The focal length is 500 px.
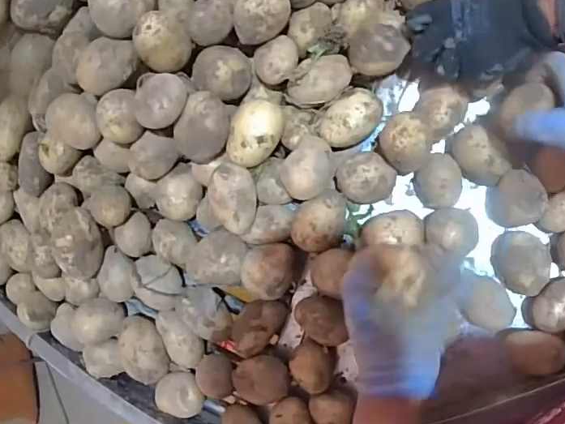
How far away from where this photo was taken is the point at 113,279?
0.555 m

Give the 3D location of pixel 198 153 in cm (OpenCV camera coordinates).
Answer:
(-8.6, -5.5, 48.7)

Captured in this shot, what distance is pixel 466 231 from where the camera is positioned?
1.467 feet

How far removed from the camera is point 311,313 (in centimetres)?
47.3

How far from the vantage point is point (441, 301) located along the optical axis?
15.35 inches

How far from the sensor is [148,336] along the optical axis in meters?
0.535

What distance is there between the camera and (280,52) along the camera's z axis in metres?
0.475

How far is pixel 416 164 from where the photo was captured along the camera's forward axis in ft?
1.436

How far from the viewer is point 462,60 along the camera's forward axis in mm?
396

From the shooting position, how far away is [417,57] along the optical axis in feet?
1.397

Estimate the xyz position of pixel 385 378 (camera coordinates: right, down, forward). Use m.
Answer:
(0.069, 0.121, 0.345)

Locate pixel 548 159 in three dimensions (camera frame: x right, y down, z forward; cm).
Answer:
(25.7, -5.3, 43.4)
